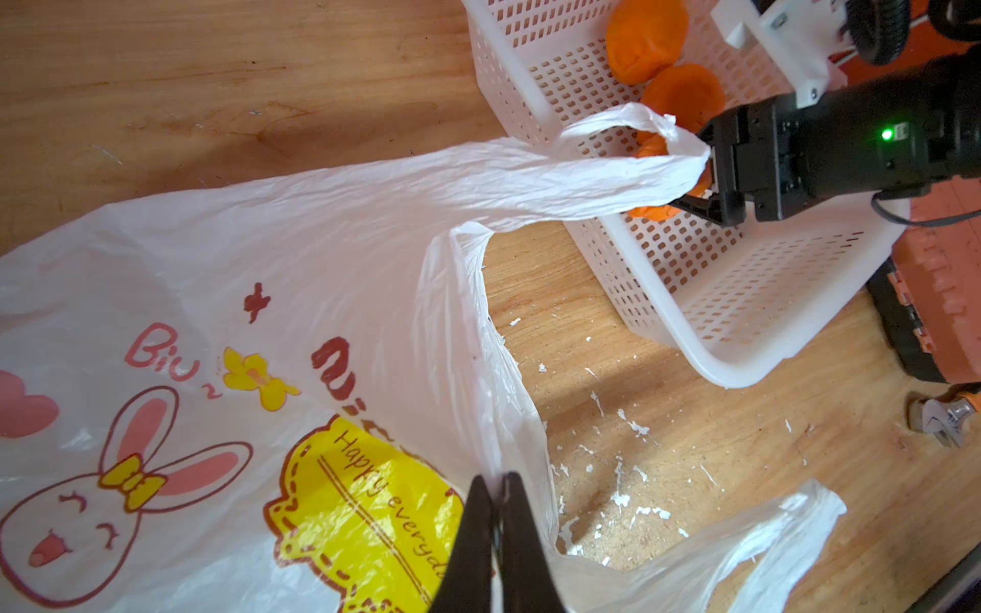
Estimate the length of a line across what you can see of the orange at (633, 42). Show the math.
Physical size ~ 7.0 cm
Edges: (606, 42), (683, 42)
Size in the image = 683 - 606 = 77 px
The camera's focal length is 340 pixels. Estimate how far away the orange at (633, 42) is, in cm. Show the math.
Distance = focal length * physical size / size in the image = 340 * 7.0 / 77 = 30.9 cm
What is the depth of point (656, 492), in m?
0.289
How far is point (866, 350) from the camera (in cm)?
37.5
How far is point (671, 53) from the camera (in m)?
0.325
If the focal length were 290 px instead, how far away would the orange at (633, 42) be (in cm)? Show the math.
Distance = focal length * physical size / size in the image = 290 * 7.0 / 77 = 26.4 cm
